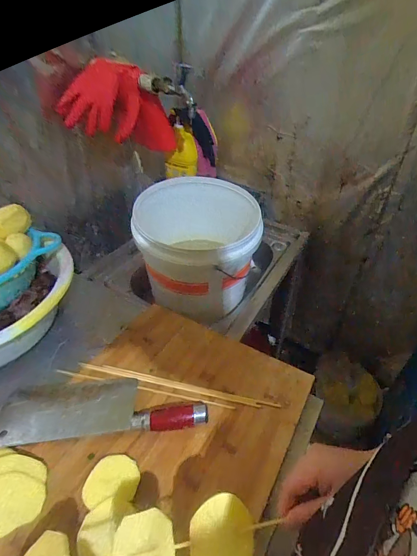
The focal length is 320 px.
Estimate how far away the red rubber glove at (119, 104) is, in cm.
94.0
